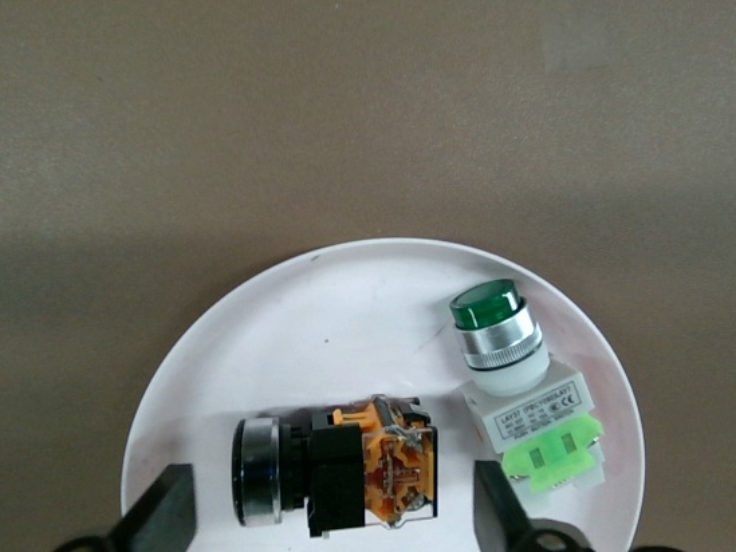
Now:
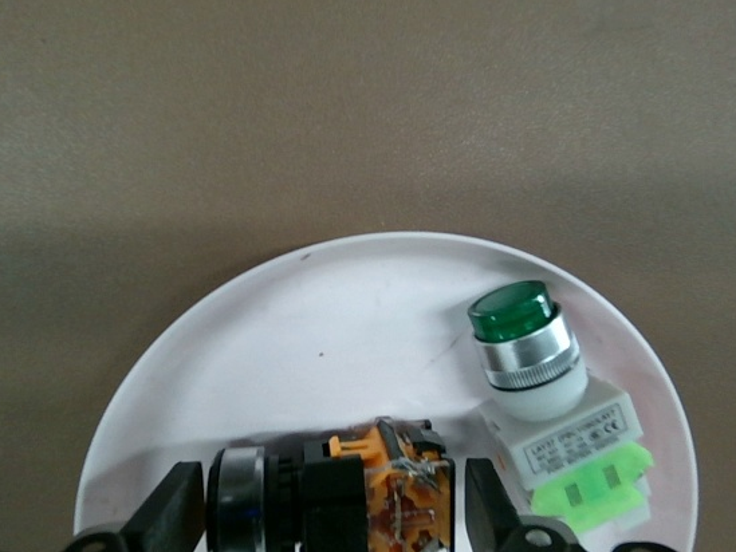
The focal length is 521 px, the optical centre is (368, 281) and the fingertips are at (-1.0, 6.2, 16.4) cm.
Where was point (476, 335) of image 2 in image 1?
[456, 324]
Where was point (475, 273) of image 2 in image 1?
[457, 273]
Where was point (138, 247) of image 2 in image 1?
[173, 249]
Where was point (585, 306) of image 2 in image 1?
[548, 300]
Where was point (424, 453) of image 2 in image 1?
[412, 423]
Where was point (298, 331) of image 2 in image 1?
[307, 321]
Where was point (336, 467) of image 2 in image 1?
[338, 433]
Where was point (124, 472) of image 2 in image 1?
[162, 437]
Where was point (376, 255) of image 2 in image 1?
[373, 257]
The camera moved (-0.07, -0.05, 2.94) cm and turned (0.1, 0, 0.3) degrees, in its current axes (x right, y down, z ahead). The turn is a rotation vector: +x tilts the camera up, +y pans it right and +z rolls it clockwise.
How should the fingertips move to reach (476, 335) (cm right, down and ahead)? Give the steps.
Same point in image 1: (456, 324)
Lens distortion: small
With the camera's turn undone = (456, 324) rotated by (-0.1, 0, -0.3) degrees = (456, 324)
Disparity in x = 456 - 476 = -20 px
Pixels from centre = 456 - 368 = 88 px
Depth = (focal length * move right - pixels from centre * move ahead) / disparity = (521 * (-0.07) - 88 * 2.94) / (-20) = (-36.47 - 258.72) / (-20) = -295.19 / (-20) = 14.8 cm
Right of the camera = (x - centre x) * depth / focal length = (476 - 368) * 14.8 / 521 = 3.1 cm
Down from the camera = (y - centre y) * depth / focal length = (335 - 281) * 14.8 / 521 = 1.5 cm
From the fingertips = (right, down, depth) - fingertips = (3.1, 1.5, 14.8) - (-1.0, 6.2, 16.4) = (4.1, -4.7, -1.6) cm
Between the fingers? no
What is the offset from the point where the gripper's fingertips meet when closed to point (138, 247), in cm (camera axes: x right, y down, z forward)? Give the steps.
Same point in image 1: (173, 249)
Lens distortion: small
With the camera's turn undone = (173, 249) rotated by (-0.1, 0, -0.3) degrees = (173, 251)
Disparity in x = 173 - 138 = 35 px
Pixels from centre = 173 - 368 = -195 px
Depth = (focal length * move right - pixels from centre * move ahead) / disparity = (521 * (-0.07) - (-195) * 2.94) / 35 = (-36.47 - (-573.3)) / 35 = 536.83 / 35 = 15.3 cm
Right of the camera = (x - centre x) * depth / focal length = (138 - 368) * 15.3 / 521 = -6.8 cm
Down from the camera = (y - centre y) * depth / focal length = (247 - 281) * 15.3 / 521 = -1.0 cm
From the fingertips = (right, down, depth) - fingertips = (-6.8, -1.0, 15.3) - (-1.0, 6.2, 16.4) = (-5.8, -7.2, -1.1) cm
Between the fingers? no
